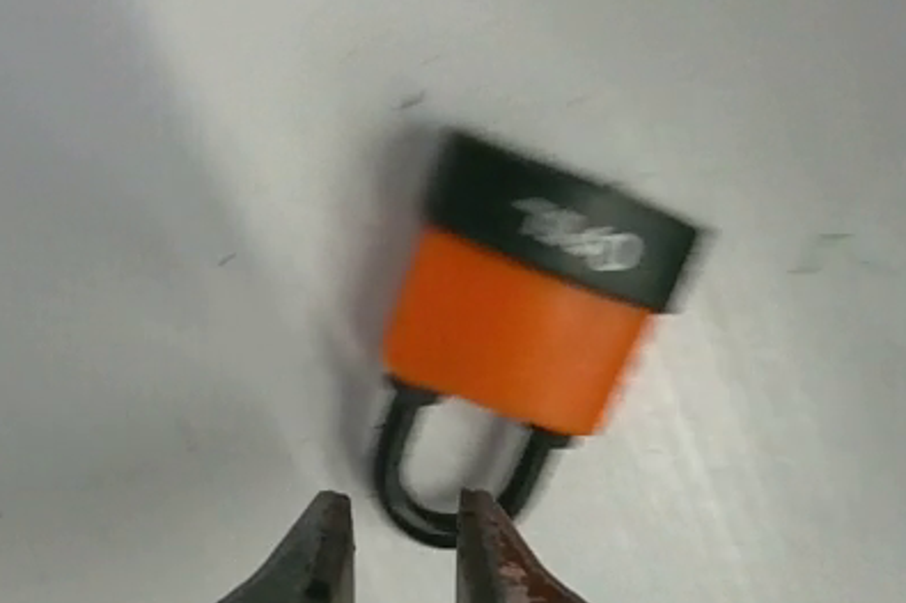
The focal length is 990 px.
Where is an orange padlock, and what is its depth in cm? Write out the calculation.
Position in the image: (547, 271)
Opposite edges: (393, 319), (611, 398)
Size in pixels = √((611 − 393)² + (398 − 319)²) = 232 px
Actual size ≈ 3.9 cm
Distance from the camera = focal length × actual size / size in pixels = 990 × 3.9 / 232 = 16.6 cm
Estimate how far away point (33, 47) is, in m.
0.160
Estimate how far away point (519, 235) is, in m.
0.156
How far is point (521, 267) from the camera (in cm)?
15.7
